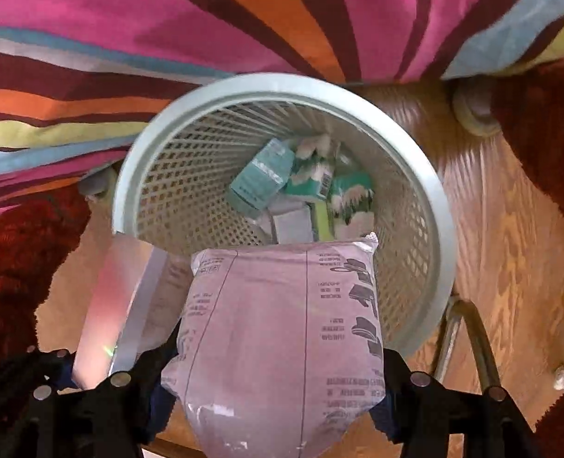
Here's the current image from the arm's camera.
1. how far is it the spot at column 346, row 61 to the spot at column 342, row 367
(Unit: millimeters)
158 mm
2. Which is closer: the spot at column 368, row 74, the spot at column 342, row 367?
the spot at column 342, row 367
3. How far off is the spot at column 249, row 377 from whoever took this picture (millimeters)?
68 mm
4. Of the spot at column 403, row 310 and the spot at column 346, row 61, which one is farther from the camera?
the spot at column 403, row 310
5. At what distance from the camera does the spot at column 214, row 21 appear (millimeters)?
74 mm
6. Please report the distance between the lens and the spot at column 178, row 21. (Unit: millimeters)
68 mm
